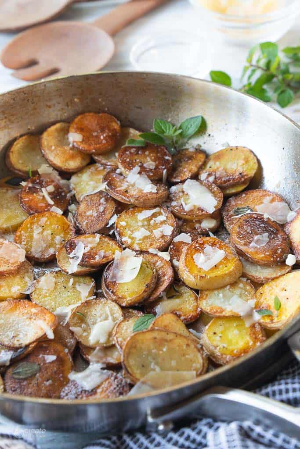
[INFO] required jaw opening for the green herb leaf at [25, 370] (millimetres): 11
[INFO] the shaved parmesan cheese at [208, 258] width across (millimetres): 15
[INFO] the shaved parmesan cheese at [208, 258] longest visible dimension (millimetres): 22
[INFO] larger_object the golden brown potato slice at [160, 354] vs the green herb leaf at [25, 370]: golden brown potato slice
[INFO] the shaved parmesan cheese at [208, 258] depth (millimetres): 535
